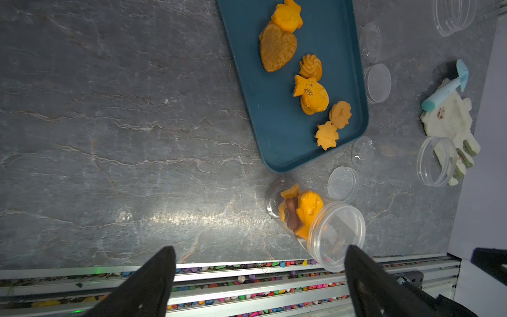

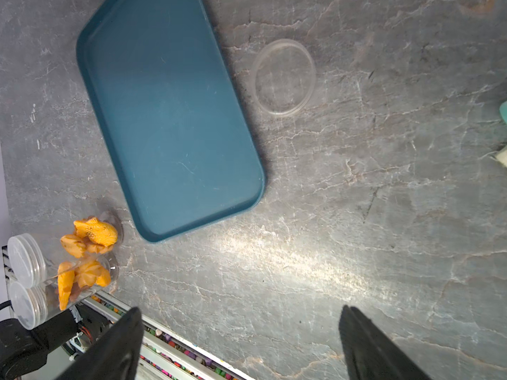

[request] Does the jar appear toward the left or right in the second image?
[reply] Left.
